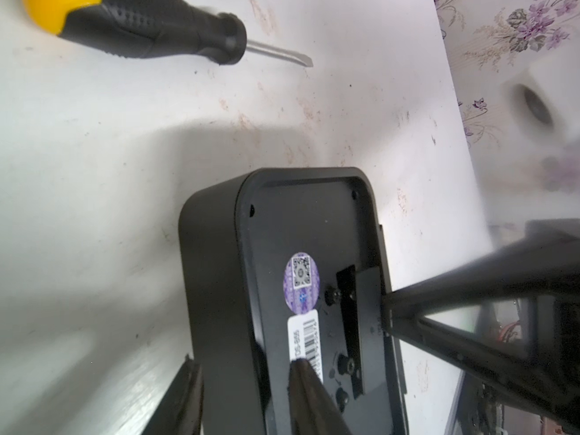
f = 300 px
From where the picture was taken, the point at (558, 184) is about 59.3 cm away.
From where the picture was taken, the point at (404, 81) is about 35.0 cm away.
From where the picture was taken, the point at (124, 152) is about 10.3 cm away.
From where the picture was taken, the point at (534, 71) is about 11.6 cm away.
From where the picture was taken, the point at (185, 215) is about 11.6 cm away.
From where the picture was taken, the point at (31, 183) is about 8.1 cm away.
